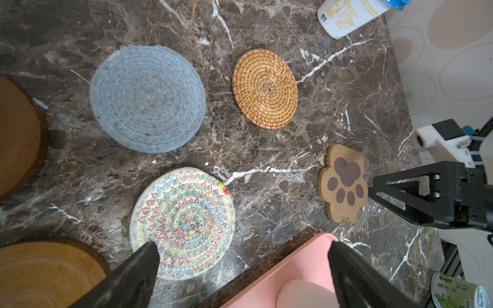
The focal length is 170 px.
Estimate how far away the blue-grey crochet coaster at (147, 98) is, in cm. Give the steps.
Physical size: about 10.4 cm
Opposite edges: (147, 46), (148, 152)
Apparent size = sqrt((148 - 147)^2 + (152 - 46)^2) = 106 px
Distance = focal length * physical size / apparent size = 170 * 10.4 / 106 = 16.7 cm
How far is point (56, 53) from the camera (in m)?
0.154
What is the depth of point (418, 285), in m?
0.377
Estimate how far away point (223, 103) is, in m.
0.217
